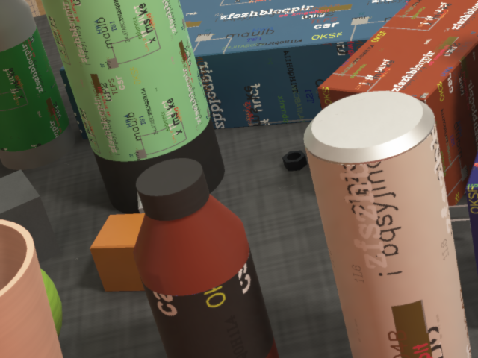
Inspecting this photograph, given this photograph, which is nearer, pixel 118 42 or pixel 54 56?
pixel 118 42

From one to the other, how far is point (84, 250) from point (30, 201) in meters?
0.05

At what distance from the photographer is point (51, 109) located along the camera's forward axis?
29.88 inches

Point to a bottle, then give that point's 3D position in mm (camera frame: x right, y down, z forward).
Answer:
(198,268), at (-18, 39, 482)

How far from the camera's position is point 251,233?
2.098ft

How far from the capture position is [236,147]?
2.392ft

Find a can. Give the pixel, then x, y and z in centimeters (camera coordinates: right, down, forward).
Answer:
[388, 226], at (5.9, 1.9, 44.2)

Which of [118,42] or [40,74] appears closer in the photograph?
[118,42]

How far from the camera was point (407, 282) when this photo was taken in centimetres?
45.7

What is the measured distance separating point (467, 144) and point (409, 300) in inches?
7.09

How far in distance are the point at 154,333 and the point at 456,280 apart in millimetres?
177

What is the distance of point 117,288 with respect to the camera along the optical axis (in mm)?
618

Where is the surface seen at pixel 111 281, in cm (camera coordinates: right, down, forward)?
(-7.0, 5.7, 61.7)

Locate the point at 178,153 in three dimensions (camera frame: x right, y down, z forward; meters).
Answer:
(-0.036, -0.015, 0.662)

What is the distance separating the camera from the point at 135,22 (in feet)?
2.03

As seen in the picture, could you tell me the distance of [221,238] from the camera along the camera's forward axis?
0.49 m

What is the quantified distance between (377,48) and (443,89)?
0.06 metres

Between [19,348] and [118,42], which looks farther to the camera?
[118,42]

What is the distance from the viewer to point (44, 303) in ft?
1.56
